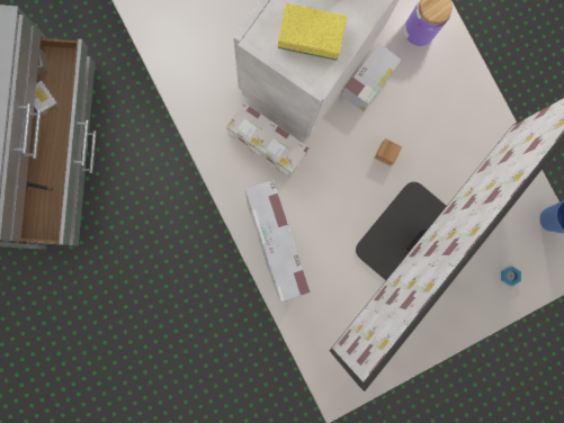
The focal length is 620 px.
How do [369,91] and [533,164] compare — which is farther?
[369,91]

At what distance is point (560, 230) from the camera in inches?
51.80

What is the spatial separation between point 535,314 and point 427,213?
3.688ft

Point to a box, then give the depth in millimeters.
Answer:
(267,140), 1304 millimeters

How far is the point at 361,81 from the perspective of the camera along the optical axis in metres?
1.347

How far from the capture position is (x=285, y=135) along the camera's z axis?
1.306 m

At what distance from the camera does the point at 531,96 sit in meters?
2.325

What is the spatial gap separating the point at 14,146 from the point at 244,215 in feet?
2.838

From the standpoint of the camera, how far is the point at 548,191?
4.632ft

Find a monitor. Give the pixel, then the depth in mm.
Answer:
(448,232), 1088 mm

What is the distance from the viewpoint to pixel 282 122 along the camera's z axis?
139.9 cm

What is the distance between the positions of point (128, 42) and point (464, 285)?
153.7 centimetres

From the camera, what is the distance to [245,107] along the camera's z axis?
1.308m

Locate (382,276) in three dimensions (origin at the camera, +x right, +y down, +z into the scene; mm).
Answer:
(223, 144, 1370)

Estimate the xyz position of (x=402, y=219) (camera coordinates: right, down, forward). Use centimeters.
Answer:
(27.1, 1.9, 138.2)

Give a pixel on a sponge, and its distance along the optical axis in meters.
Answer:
[312, 32], 1.055 meters

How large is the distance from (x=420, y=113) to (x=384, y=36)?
197 millimetres

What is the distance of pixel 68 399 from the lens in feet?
7.092
